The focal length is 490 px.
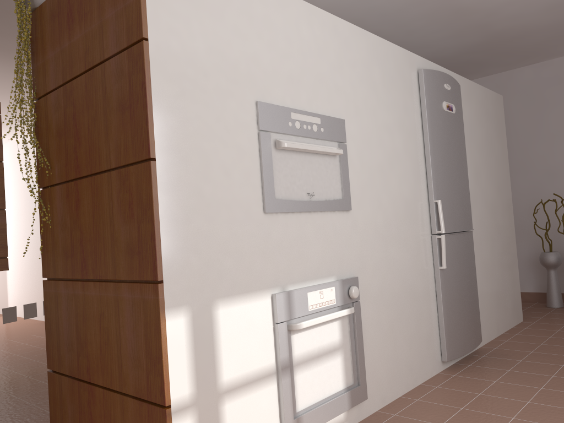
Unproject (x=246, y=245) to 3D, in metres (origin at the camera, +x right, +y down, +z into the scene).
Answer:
(-0.14, 0.13, 1.88)

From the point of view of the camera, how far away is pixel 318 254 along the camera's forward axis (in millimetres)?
2206

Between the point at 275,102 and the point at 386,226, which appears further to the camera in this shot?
the point at 386,226

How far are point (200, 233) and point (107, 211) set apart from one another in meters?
0.37

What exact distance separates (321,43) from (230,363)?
153cm

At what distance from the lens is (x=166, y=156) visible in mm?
1637

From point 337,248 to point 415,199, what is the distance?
87cm

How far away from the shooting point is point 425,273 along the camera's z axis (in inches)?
117

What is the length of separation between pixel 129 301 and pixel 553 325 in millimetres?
3665

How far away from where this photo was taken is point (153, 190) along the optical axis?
159cm

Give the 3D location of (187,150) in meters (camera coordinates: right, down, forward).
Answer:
(-0.33, -0.21, 1.70)

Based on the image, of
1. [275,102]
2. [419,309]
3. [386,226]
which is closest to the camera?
[275,102]

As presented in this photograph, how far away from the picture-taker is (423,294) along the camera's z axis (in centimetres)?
293

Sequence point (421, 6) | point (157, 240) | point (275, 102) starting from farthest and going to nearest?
point (421, 6), point (275, 102), point (157, 240)

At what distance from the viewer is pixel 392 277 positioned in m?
2.68

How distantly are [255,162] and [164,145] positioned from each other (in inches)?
17.0

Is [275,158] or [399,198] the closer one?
[275,158]

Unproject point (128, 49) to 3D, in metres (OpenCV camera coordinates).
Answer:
(-0.53, -0.55, 1.67)

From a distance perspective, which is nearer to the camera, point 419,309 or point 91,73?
point 91,73

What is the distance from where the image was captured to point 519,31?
4.19 m

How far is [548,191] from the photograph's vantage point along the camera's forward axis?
506cm

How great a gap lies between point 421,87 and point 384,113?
0.51m

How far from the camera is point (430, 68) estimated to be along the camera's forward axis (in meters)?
3.26
